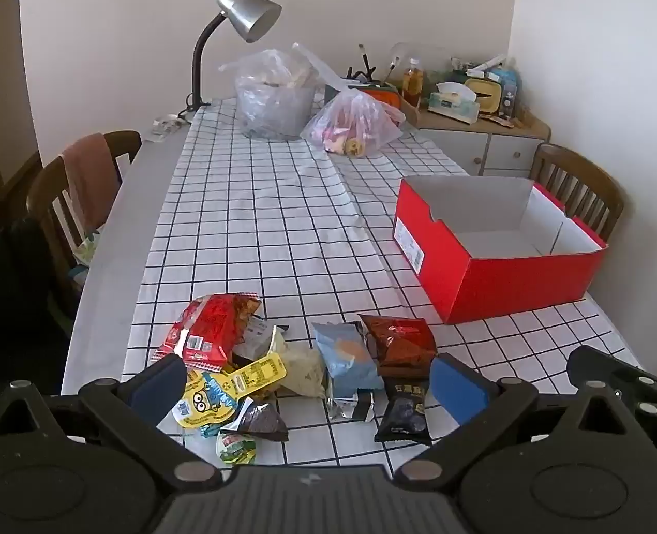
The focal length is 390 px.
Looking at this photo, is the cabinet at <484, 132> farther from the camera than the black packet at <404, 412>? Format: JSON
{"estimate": true}
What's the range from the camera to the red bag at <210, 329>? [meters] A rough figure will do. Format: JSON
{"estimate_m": 0.38}
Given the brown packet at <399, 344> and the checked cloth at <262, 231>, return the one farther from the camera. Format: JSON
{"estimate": "checked cloth"}
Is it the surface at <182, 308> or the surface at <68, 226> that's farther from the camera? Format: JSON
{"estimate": "surface at <68, 226>"}
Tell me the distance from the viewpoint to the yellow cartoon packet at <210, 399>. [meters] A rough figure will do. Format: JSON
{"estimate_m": 0.34}
